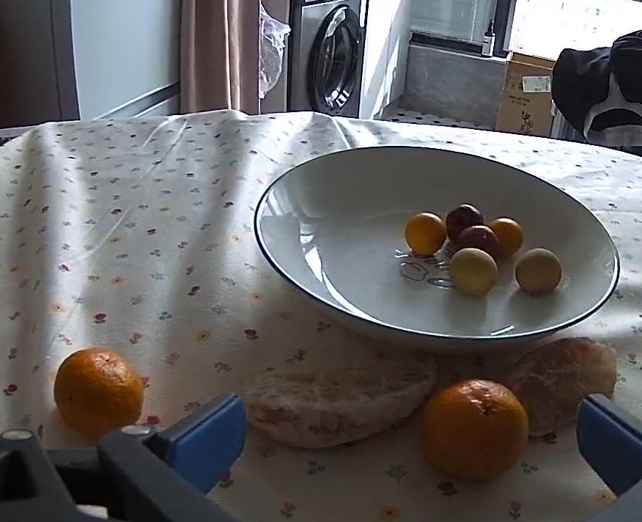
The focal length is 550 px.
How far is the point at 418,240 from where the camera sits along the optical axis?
0.32m

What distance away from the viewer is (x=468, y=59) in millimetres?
2580

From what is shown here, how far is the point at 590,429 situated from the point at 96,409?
0.584 feet

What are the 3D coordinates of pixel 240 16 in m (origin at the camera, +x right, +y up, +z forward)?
(-0.215, 0.594, 1.235)

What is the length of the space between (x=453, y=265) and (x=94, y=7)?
3.020 ft

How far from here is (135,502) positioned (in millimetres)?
79

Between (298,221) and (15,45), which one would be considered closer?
(298,221)

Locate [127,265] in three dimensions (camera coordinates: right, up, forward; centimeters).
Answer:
(-11.9, -0.3, 31.9)

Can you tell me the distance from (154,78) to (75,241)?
90.7cm

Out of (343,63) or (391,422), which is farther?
(343,63)

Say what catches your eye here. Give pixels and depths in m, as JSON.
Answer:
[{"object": "round orange mandarin", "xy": [475, 427], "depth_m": 0.189}]

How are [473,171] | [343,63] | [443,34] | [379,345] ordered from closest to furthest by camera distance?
[379,345], [473,171], [343,63], [443,34]

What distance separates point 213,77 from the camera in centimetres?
122.9

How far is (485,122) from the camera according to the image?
105.35 inches

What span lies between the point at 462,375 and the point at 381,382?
5.0 centimetres

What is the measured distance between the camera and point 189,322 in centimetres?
27.5

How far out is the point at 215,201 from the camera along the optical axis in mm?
386

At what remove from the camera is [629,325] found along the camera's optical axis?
27.7 centimetres
